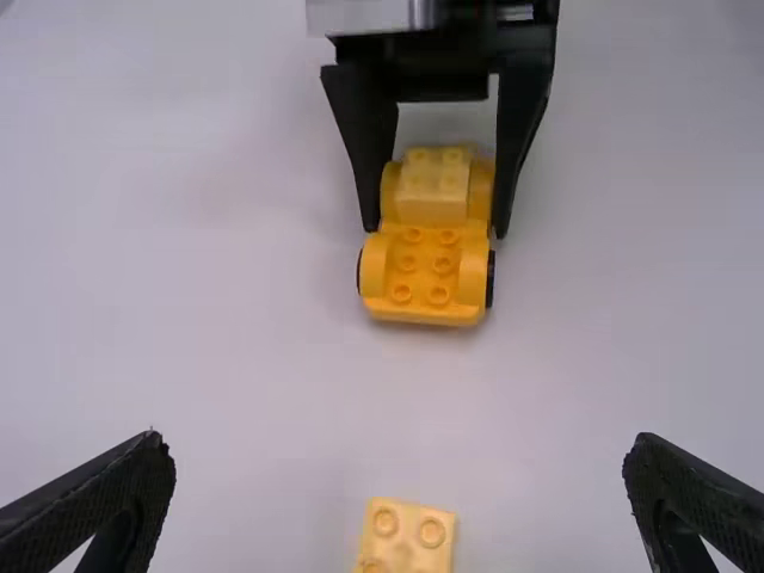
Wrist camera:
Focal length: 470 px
Judging by the wrist camera, the tool tip reaches alignment with the yellow block near [407, 536] by moving down.
To be level with the yellow block near [407, 536], the gripper must still advance 3.8 centimetres.
The off-center distance of the yellow block near [407, 536] from the gripper centerline is 0.5 centimetres to the right.
